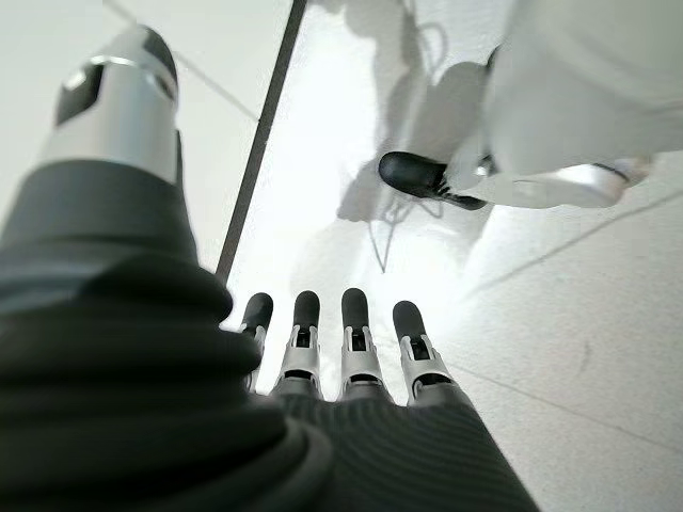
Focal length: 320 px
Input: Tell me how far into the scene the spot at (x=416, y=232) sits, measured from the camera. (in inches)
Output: Measured from the camera, the spot at (x=416, y=232) is 23 inches away.
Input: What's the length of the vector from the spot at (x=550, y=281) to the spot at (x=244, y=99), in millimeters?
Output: A string stretched from the spot at (x=550, y=281) to the spot at (x=244, y=99) would measure 594 millimeters.
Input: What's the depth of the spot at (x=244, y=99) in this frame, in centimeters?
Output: The spot at (x=244, y=99) lies at roughly 49 centimeters from the camera.
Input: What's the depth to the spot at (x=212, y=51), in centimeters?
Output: The camera sees the spot at (x=212, y=51) at a depth of 39 centimeters.
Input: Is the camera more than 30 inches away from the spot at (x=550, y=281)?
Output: no
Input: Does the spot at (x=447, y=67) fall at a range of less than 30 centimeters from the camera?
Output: no
